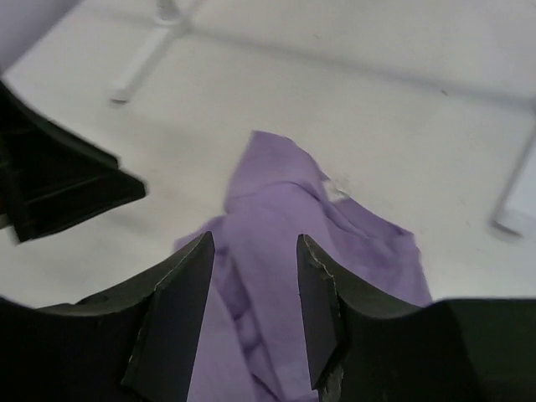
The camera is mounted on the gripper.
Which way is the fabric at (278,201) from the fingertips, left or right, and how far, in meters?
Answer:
Right 0.015 m.
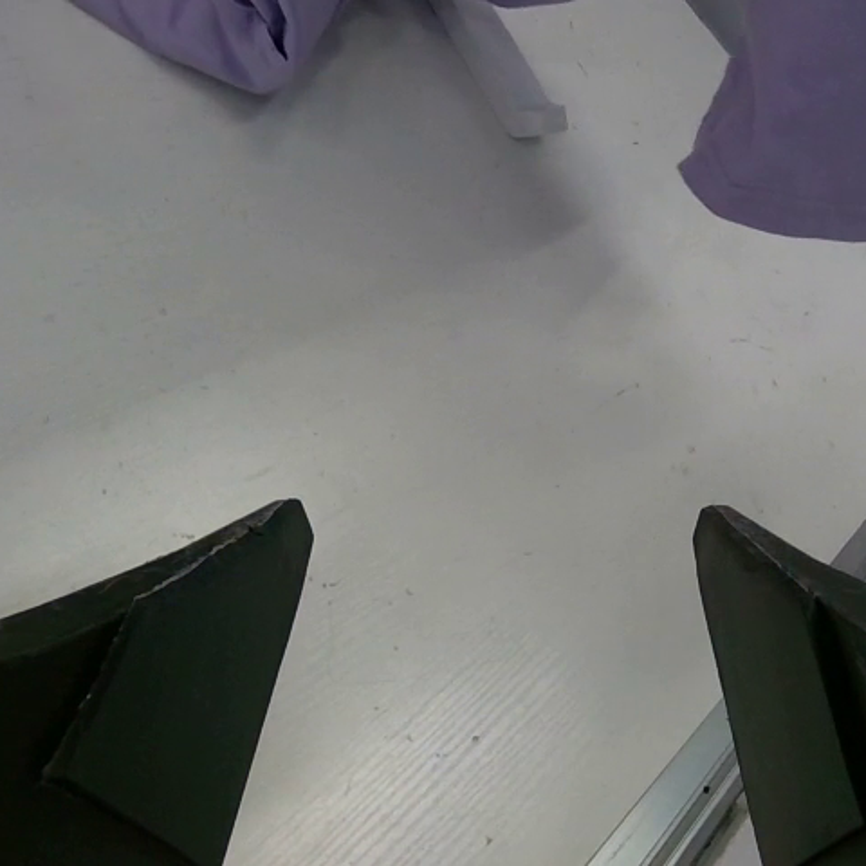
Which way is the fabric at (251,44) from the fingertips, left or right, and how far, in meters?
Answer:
Left 0.125 m.
